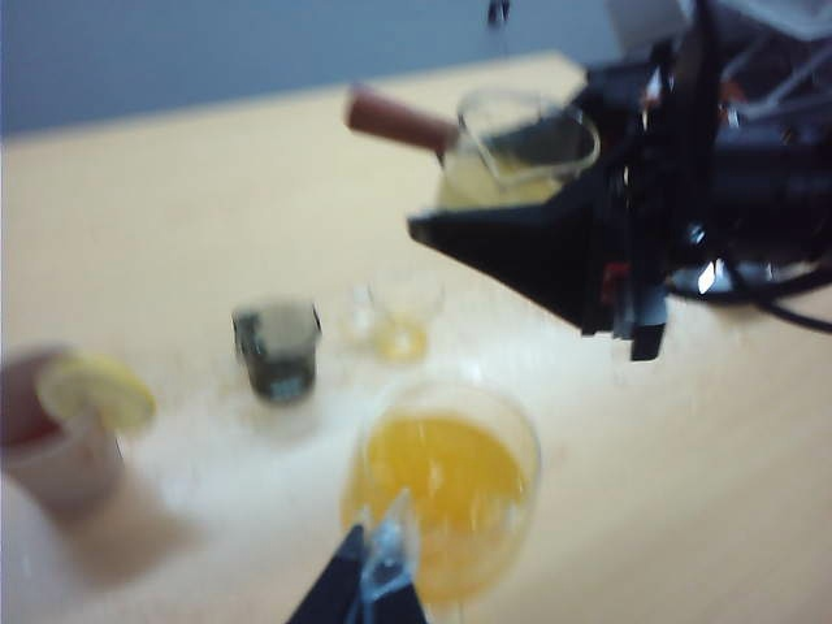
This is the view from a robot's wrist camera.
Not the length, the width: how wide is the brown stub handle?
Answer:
1.4 centimeters
